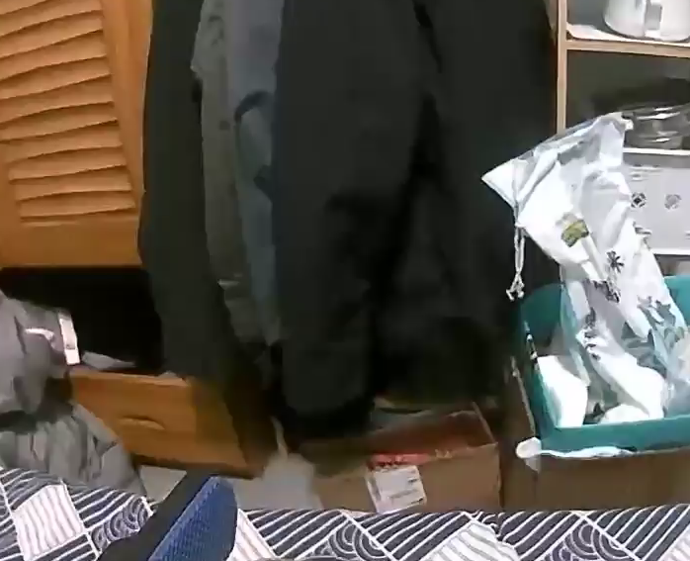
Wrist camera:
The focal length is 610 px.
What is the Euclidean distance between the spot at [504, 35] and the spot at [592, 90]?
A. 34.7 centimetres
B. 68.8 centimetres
A. 34.7 centimetres

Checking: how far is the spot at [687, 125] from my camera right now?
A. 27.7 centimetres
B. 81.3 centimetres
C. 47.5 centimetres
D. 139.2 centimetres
B. 81.3 centimetres

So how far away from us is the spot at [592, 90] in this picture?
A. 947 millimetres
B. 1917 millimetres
A. 947 millimetres

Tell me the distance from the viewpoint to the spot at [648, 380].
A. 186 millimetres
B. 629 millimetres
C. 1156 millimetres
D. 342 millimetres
B. 629 millimetres

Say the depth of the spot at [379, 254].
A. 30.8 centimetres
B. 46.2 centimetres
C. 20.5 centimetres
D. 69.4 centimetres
D. 69.4 centimetres

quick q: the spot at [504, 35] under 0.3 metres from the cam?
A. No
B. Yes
A. No

